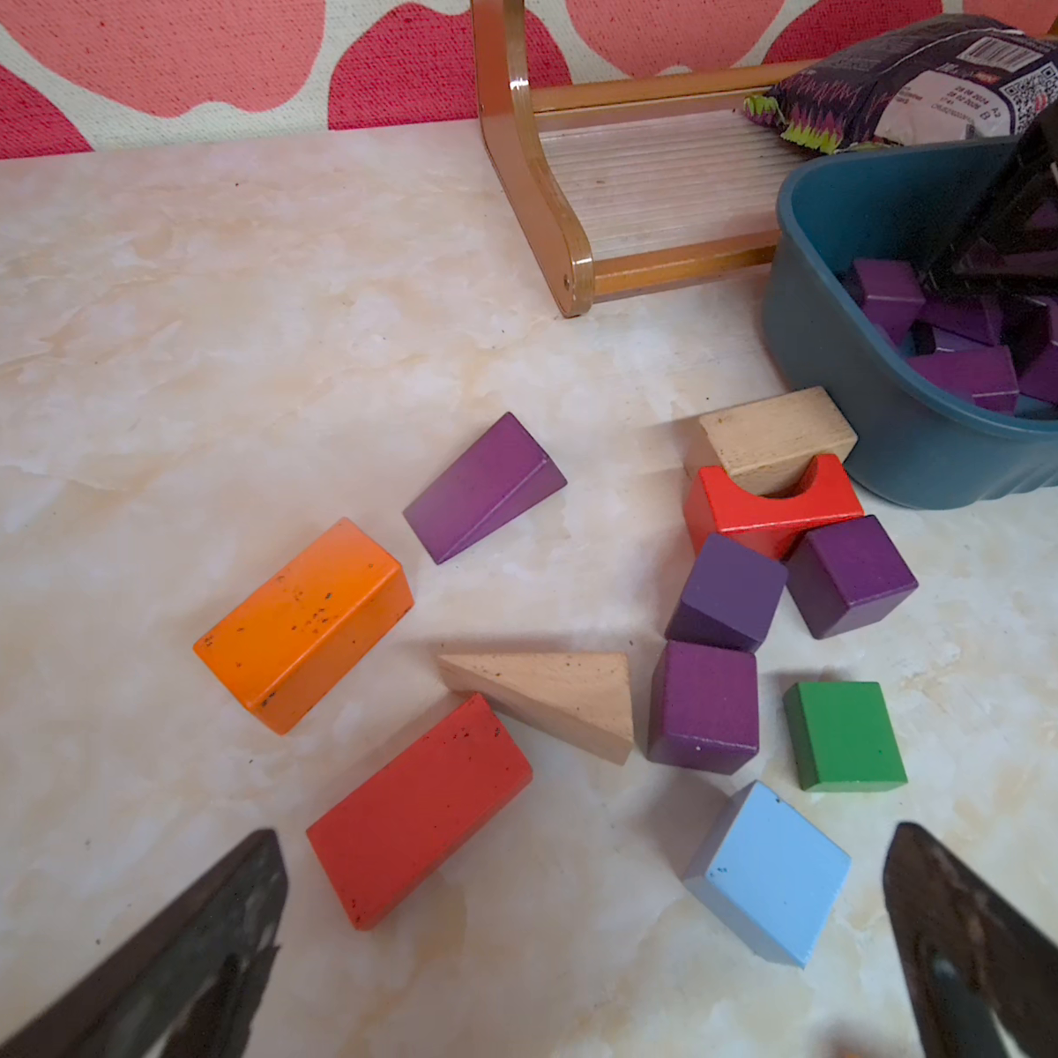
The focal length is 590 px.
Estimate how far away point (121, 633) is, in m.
0.21
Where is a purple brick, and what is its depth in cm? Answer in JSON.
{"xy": [502, 475], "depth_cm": 23.2}
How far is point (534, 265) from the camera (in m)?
0.33
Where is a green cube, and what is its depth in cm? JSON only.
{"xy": [838, 714], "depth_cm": 19.5}
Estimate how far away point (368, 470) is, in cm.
25.2
